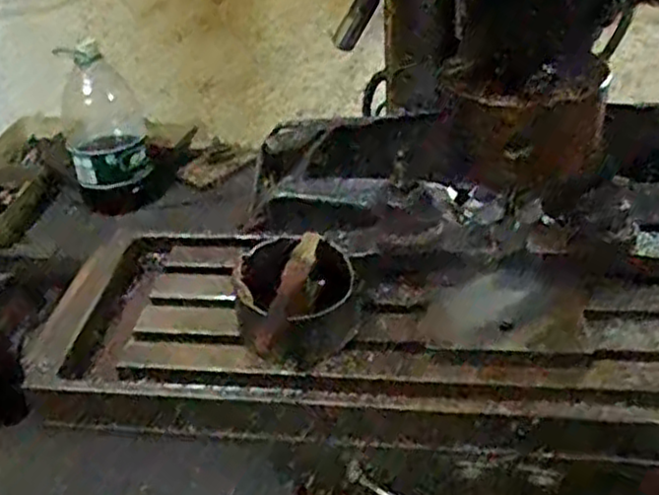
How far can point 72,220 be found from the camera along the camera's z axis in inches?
64.85

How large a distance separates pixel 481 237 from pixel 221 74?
1.428 metres

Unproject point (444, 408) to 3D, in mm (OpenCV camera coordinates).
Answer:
(91, 127, 592)

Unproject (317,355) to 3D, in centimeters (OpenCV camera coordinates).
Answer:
(-1.0, 9.1, 62.7)

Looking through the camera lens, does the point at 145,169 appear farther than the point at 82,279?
Yes

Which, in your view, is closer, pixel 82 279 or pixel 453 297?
pixel 453 297

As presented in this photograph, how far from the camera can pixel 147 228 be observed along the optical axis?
1.682 metres

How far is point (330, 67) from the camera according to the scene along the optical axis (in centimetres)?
184.2

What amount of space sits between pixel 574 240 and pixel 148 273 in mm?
417

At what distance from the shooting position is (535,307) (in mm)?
654

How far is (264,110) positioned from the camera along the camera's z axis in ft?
6.597

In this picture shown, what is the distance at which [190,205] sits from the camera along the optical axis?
170.7 cm

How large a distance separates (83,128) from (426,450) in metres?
1.300

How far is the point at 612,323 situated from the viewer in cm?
64.6

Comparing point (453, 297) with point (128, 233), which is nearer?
point (453, 297)

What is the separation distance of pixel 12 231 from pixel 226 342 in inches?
44.56

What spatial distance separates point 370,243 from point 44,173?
115.5 centimetres

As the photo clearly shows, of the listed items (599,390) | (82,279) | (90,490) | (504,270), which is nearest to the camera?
(599,390)

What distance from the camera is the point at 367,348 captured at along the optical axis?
64.8cm

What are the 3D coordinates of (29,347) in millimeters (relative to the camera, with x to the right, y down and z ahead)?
(-277, 92, 672)

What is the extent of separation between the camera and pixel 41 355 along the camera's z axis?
0.660 m

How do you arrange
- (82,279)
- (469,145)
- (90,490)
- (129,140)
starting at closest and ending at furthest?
1. (82,279)
2. (469,145)
3. (90,490)
4. (129,140)
